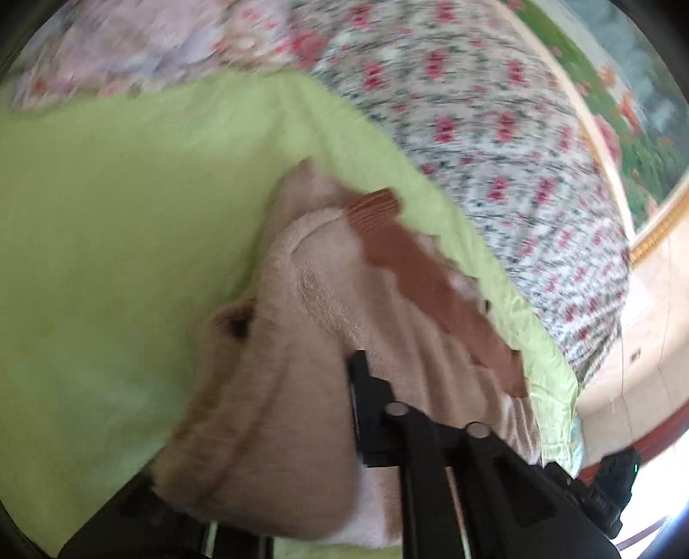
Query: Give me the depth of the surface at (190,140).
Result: Roughly 17.0 centimeters.
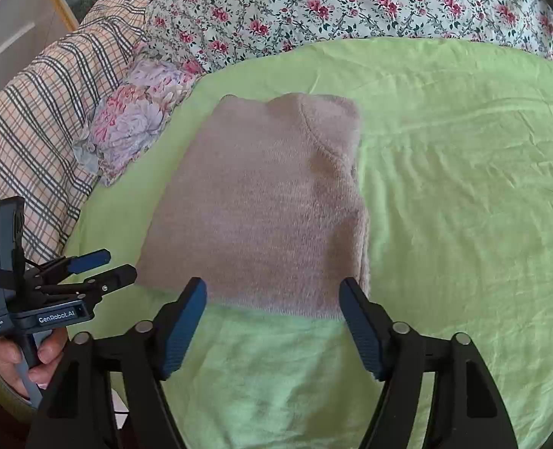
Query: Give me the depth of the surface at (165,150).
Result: Roughly 46.1 centimeters.
